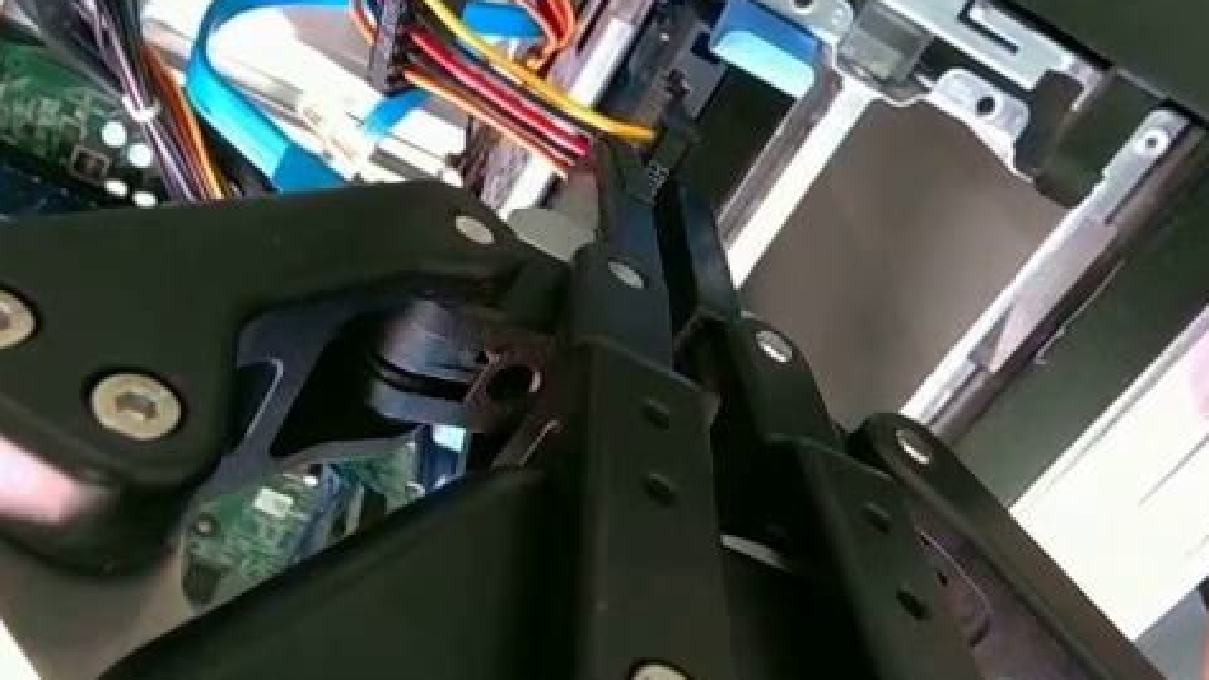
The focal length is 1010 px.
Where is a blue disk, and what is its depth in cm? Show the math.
Position in the image: (772, 24)
Opposite edges: (719, 17), (813, 74)
Span in pixels = sqrt((813 - 719)**2 + (74 - 17)**2) = 110 px
Actual span ~ 1.7 cm
Distance = focal length * actual span / span in pixels = 1010 * 1.7 / 110 = 15.6 cm
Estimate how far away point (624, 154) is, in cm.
16.1
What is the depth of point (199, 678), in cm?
6.1
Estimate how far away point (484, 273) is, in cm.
11.5
